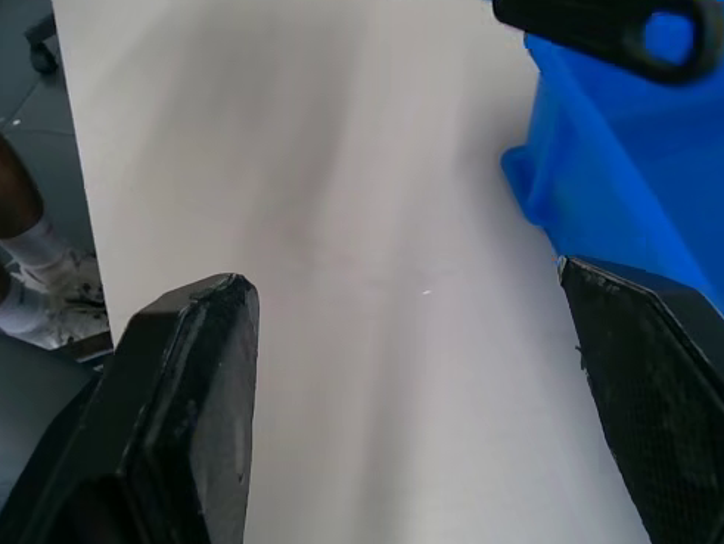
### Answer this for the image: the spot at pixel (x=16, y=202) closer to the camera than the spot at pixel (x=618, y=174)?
no

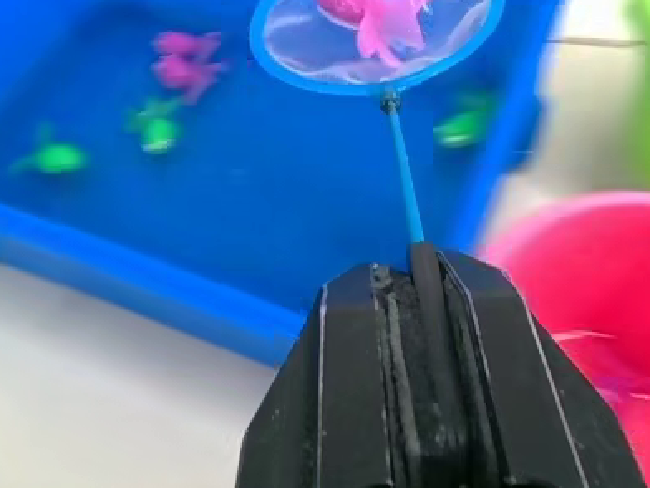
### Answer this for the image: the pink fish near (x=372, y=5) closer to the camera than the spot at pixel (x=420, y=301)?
no

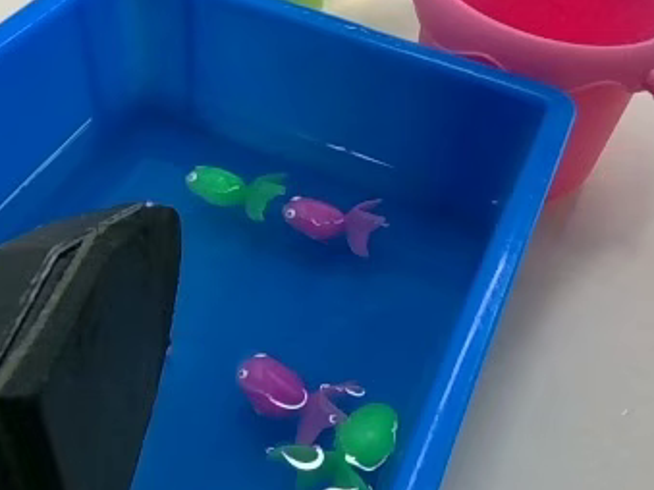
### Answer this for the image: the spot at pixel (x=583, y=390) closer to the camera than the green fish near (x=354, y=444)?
no

